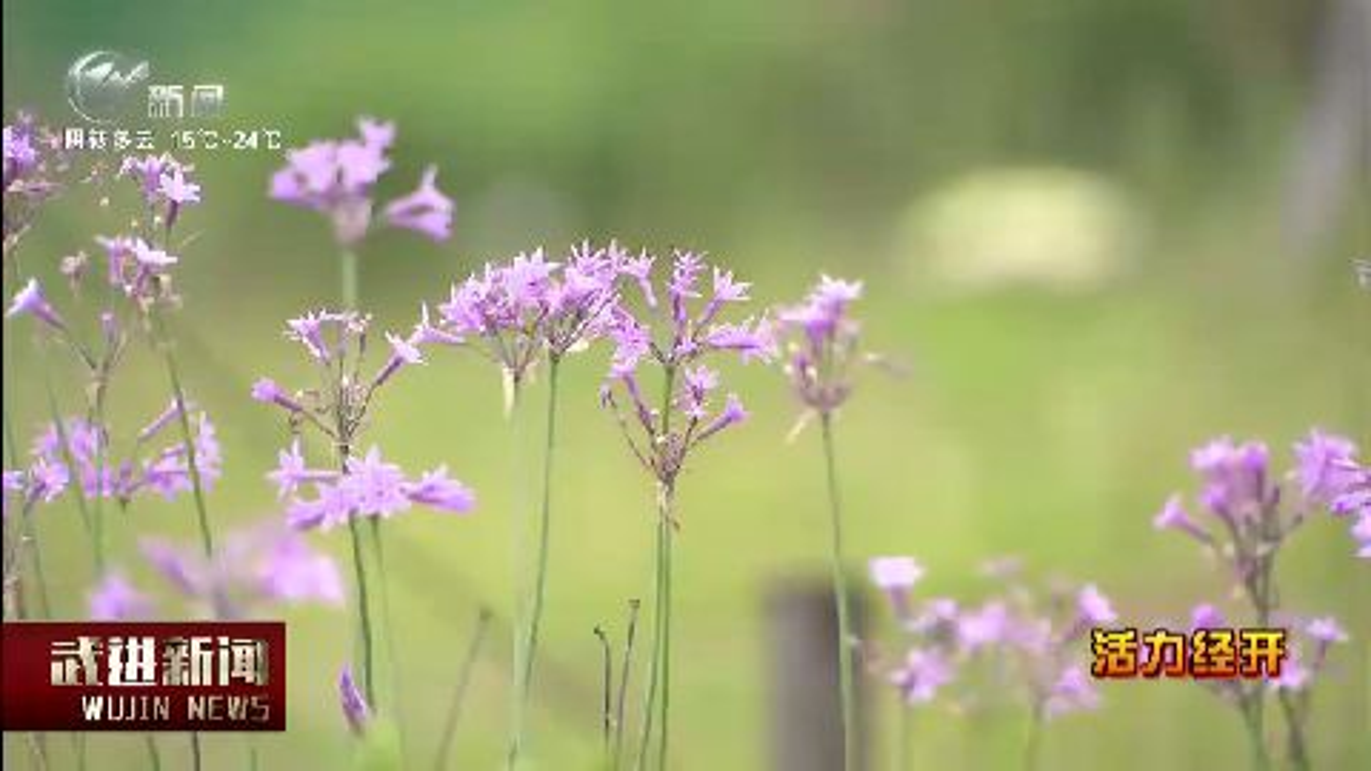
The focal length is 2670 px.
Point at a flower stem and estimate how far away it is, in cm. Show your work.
Location: (187, 435)
Opposite edges: (155, 312), (212, 555)
Size in the image = √((212 − 155)² + (555 − 312)²) = 250 px
Real size ≈ 7.2 cm
Distance from the camera = focal length × real size / size in the image = 2670 × 7.2 / 250 = 76.9 cm
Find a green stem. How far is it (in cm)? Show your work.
Location: (541, 546)
Opposite edges: (521, 741), (555, 361)
Size in the image = √((555 − 521)² + (741 − 361)²) = 382 px
Real size ≈ 11.0 cm
Distance from the camera = focal length × real size / size in the image = 2670 × 11.0 / 382 = 76.9 cm
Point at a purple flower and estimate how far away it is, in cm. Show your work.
Location: (675, 358)
Opposite edges: (658, 481), (692, 252)
Size in the image = √((692 − 658)² + (481 − 252)²) = 232 px
Real size ≈ 6.6 cm
Distance from the camera = focal length × real size / size in the image = 2670 × 6.6 / 232 = 76.0 cm
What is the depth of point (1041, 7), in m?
0.975
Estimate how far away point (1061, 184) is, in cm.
99.4
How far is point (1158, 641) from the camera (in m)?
0.881
